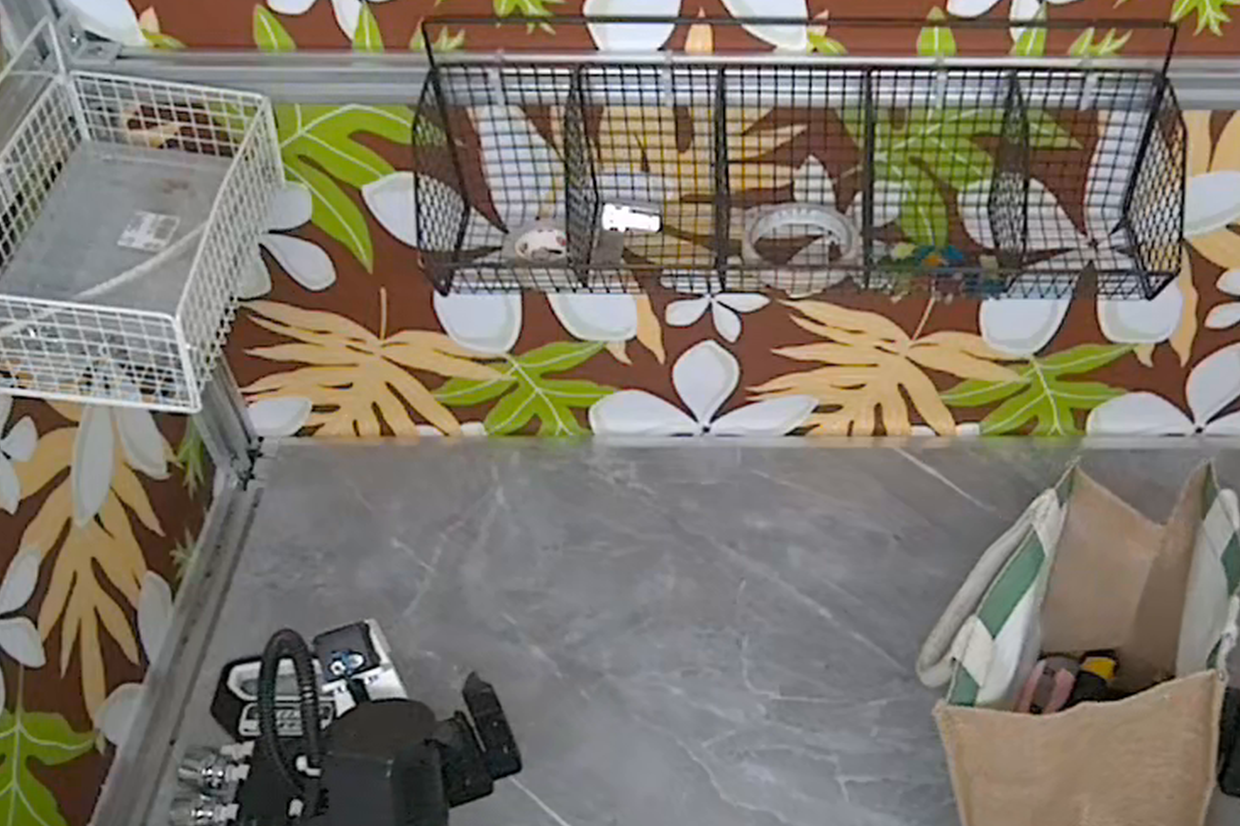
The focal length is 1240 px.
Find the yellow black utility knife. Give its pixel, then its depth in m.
(1095, 676), 1.019 m
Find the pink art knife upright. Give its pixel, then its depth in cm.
(1051, 688), 99.7 cm
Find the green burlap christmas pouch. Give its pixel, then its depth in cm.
(1113, 809), 86.8 cm
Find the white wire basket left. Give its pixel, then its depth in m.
(97, 237), 0.866 m
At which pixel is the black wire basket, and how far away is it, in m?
(727, 154), 0.981 m
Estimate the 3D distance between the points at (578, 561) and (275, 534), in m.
0.290
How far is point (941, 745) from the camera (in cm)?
79.7
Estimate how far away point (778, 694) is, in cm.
104.7
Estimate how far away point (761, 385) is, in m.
1.223
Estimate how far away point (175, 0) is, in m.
0.915
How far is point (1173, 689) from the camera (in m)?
0.757
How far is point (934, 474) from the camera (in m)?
1.204
